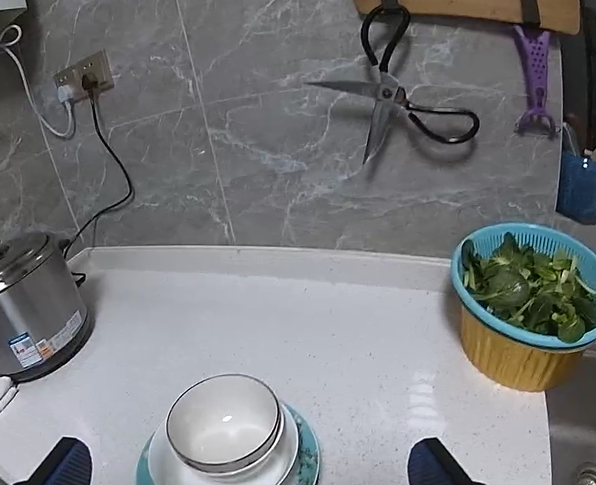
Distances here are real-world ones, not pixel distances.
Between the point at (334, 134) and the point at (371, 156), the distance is 7.8 centimetres.
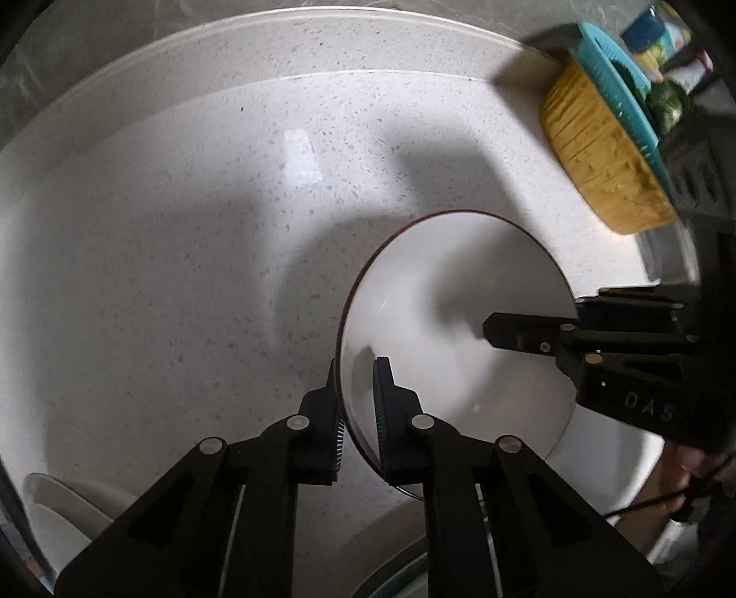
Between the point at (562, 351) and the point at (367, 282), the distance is 9.3 centimetres.
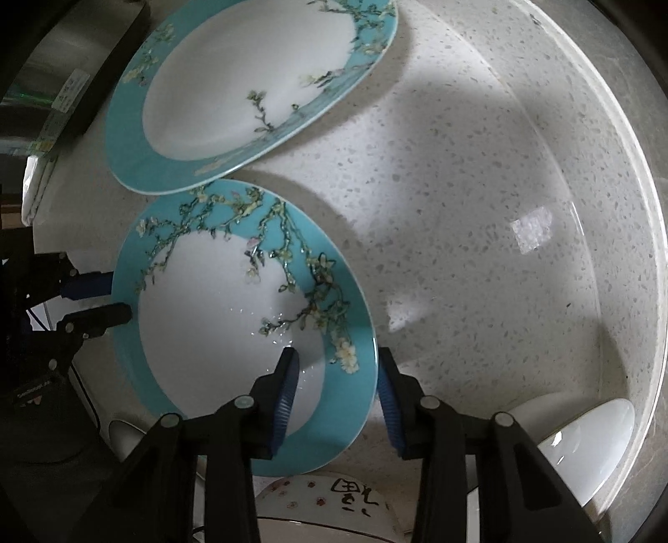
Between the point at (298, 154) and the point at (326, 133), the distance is 2.0 centimetres.
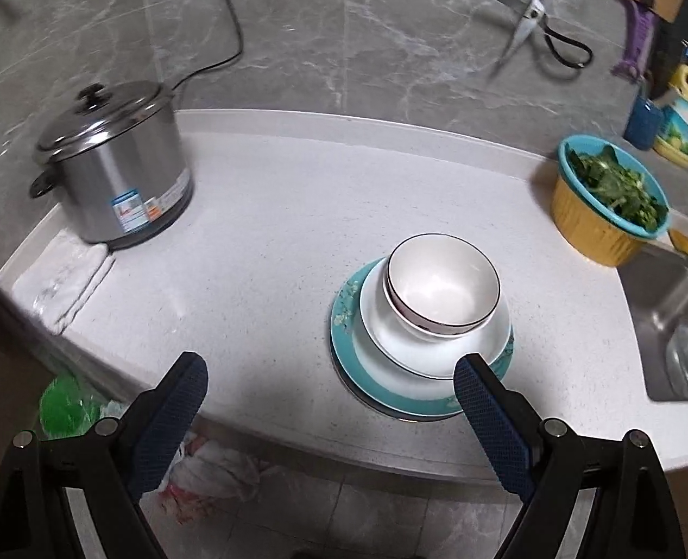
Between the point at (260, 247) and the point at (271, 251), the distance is 2.1 centimetres.
